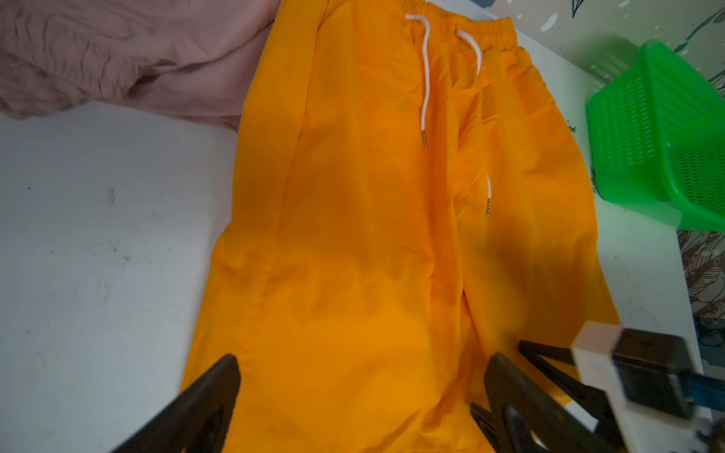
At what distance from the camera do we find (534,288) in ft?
0.968

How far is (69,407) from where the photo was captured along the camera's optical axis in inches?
6.37

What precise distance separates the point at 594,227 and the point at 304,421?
399mm

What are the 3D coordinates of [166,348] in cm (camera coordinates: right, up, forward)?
(-14.1, -8.7, 18.5)

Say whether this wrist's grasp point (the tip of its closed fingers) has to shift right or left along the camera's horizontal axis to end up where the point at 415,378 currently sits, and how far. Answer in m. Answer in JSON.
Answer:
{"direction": "right", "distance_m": 0.054}

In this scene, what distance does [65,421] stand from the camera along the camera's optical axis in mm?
160

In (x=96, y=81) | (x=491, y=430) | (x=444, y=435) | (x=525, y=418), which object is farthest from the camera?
(x=444, y=435)

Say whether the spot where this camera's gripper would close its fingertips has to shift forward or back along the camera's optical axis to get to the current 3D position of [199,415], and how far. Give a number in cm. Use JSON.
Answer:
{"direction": "back", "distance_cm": 2.1}

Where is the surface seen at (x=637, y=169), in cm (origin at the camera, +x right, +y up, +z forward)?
(41.2, 7.1, 37.9)

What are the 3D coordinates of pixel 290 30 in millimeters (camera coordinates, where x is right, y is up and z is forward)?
(-62, 156, 223)

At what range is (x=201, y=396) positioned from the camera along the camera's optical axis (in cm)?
7.3

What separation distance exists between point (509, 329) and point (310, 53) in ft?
1.074

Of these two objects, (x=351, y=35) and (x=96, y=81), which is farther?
(x=351, y=35)

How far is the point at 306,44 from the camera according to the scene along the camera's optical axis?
23.1cm

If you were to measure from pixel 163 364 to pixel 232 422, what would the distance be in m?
0.064

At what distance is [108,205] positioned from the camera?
7.33 inches

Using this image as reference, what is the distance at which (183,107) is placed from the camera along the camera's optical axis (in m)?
0.206

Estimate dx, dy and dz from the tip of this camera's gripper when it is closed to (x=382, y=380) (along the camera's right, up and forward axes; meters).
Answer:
(0.020, -0.085, 0.138)

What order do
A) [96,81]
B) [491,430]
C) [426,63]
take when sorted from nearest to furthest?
[96,81] → [491,430] → [426,63]

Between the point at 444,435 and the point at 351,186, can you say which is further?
the point at 444,435

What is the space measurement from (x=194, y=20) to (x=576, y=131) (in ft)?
1.877

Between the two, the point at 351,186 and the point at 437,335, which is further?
the point at 437,335

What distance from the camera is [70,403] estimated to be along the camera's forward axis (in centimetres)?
16.2

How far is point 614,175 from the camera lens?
413 mm

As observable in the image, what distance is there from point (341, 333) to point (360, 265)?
0.188 ft

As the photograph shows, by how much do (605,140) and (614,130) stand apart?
0.018 m

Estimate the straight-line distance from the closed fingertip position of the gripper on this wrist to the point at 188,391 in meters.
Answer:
0.054
